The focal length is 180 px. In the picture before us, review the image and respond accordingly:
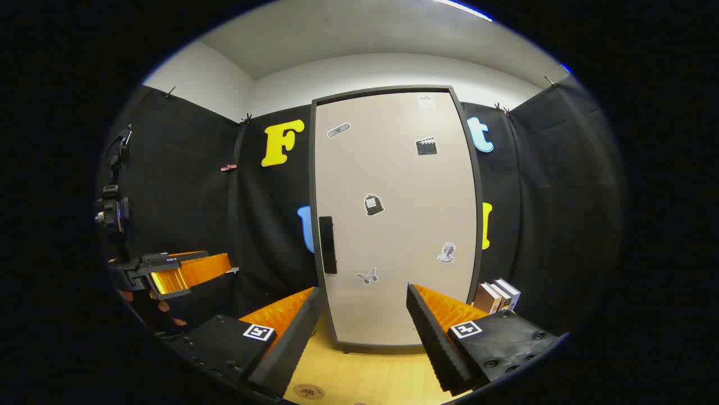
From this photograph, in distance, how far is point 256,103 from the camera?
42.51 inches

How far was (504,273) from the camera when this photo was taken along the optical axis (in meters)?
0.803

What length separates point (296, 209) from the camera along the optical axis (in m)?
0.956

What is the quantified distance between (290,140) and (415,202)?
96.1 cm

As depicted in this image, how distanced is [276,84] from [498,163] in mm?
1791

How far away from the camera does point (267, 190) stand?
38.63 inches

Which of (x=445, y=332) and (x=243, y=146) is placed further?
(x=243, y=146)

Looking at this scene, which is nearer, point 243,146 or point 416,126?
point 416,126

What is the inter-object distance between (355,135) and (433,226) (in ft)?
0.804

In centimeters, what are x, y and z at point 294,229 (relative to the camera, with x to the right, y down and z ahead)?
(-37.7, 14.6, 95.9)

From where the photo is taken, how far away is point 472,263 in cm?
28.6

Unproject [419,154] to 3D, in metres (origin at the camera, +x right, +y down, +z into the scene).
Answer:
(0.105, -0.108, 0.306)

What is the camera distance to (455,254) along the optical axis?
0.965 feet

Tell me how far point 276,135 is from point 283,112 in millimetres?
211

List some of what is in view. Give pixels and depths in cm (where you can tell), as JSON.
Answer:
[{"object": "books", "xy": [497, 297], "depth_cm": 34.9}, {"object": "handle", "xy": [327, 245], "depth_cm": 34.6}, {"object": "coaster", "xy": [308, 391]}]

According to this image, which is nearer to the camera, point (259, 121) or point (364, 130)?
point (364, 130)

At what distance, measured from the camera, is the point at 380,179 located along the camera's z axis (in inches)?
12.70

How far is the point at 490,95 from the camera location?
83.1 cm
